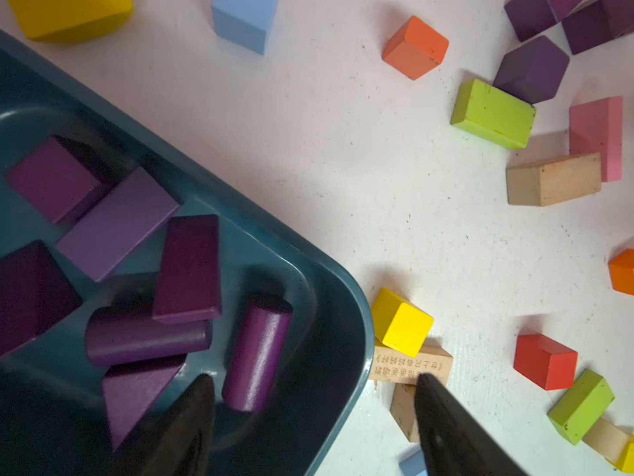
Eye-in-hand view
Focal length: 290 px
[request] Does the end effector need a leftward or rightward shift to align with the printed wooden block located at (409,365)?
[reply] right
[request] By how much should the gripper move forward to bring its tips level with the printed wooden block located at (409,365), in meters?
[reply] 0.088 metres
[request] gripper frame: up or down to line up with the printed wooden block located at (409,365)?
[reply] down
